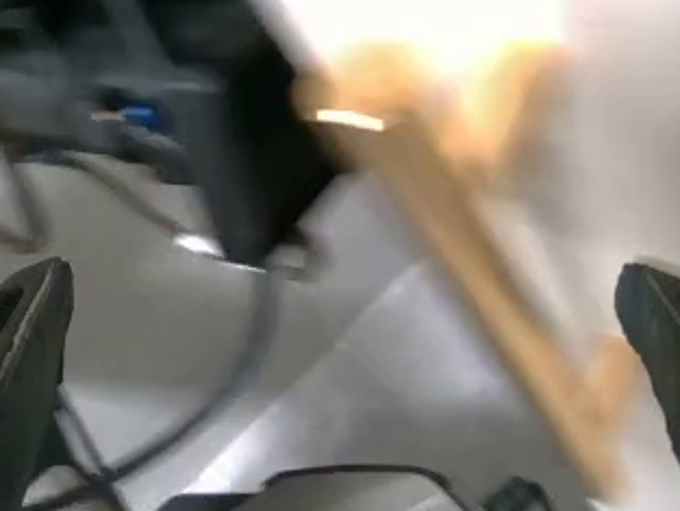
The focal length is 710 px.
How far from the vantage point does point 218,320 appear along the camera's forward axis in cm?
82.0

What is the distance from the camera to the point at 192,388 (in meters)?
0.866

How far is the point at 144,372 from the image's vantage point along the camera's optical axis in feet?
2.718

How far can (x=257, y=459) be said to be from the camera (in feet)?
3.162

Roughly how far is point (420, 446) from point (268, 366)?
0.703 feet

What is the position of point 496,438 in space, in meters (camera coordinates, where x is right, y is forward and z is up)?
(0.175, 0.797, -0.205)

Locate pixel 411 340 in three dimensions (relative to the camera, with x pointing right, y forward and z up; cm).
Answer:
(9.2, 92.1, -11.0)

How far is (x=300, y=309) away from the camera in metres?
0.873

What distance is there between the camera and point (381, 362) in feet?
3.053

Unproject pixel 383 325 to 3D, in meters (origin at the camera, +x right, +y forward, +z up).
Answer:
(0.057, 0.941, -0.092)

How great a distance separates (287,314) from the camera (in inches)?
34.41

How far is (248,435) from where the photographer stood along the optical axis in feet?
3.158

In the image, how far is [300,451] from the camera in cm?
94.0
